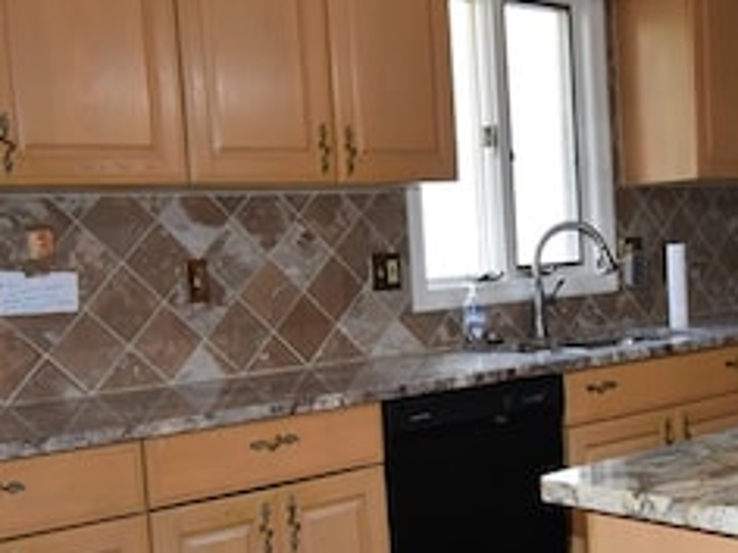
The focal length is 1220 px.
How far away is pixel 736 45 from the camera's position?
4205 mm

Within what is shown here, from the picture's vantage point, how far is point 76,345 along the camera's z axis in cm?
300

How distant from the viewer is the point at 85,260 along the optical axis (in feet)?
9.95

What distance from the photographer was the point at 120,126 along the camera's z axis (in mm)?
2768

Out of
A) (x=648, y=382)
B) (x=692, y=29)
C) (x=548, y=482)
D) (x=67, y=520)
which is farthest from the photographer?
(x=692, y=29)

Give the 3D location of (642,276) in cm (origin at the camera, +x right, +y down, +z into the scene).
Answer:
(98, 0, 431)

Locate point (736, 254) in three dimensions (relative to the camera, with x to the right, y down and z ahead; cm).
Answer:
(143, -9, 466)

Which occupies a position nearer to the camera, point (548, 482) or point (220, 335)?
point (548, 482)

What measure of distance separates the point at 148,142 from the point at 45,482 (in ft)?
2.75

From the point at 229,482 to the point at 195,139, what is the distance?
2.66ft

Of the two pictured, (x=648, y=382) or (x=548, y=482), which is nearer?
(x=548, y=482)

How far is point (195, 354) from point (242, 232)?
1.16 feet

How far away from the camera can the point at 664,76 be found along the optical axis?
4.14m

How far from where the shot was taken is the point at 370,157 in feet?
10.5

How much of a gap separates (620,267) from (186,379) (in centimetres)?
172

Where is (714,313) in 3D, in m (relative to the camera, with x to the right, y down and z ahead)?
(1.32, 0.14, 4.55)

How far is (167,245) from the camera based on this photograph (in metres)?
3.16

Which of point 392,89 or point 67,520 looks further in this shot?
point 392,89

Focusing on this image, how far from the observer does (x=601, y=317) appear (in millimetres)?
4175

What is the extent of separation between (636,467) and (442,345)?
2033mm

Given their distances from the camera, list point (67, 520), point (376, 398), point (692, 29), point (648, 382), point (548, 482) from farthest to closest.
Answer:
point (692, 29) → point (648, 382) → point (376, 398) → point (67, 520) → point (548, 482)

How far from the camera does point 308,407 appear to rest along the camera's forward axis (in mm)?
2702

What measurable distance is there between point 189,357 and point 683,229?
212 cm
